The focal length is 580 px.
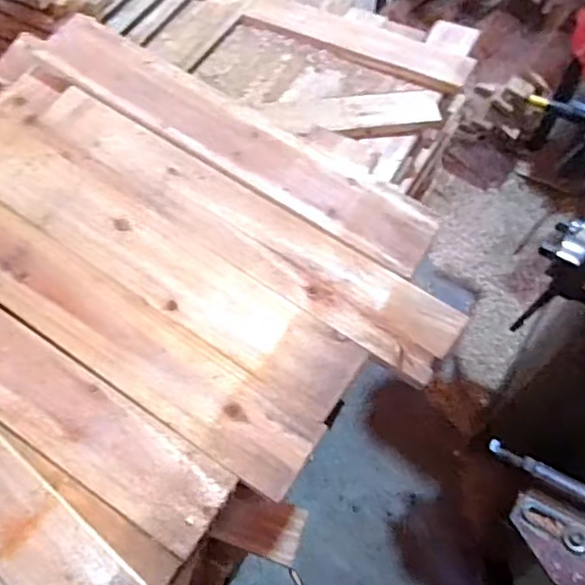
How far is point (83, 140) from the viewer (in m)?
0.622

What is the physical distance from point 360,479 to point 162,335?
1.103m

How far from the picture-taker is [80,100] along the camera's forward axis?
2.101ft

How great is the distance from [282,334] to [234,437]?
4.05 inches

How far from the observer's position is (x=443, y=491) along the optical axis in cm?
147.1

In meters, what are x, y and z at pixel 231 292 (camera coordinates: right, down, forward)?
(-0.060, 0.003, 0.549)

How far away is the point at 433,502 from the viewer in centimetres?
145.5

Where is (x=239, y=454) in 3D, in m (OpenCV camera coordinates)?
(-0.047, 0.139, 0.480)

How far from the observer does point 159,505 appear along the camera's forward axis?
45.8 centimetres

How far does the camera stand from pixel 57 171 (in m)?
0.600

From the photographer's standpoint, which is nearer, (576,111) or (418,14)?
(576,111)

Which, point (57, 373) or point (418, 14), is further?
point (418, 14)

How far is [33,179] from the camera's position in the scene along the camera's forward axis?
1.944 ft

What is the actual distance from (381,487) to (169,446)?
112.1 centimetres

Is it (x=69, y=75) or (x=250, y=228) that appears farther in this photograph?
(x=69, y=75)

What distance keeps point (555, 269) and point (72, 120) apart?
787 millimetres

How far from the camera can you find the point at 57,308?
20.93 inches

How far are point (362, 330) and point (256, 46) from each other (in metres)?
0.789

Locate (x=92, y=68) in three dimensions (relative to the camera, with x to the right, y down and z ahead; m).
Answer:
(-0.230, -0.249, 0.667)

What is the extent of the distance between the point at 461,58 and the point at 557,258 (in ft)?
1.411

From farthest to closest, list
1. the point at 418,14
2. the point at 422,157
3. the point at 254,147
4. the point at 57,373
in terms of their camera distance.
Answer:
the point at 418,14
the point at 422,157
the point at 254,147
the point at 57,373

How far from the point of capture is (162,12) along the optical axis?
1.098 meters

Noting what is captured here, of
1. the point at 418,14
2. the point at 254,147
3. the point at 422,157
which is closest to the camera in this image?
the point at 254,147
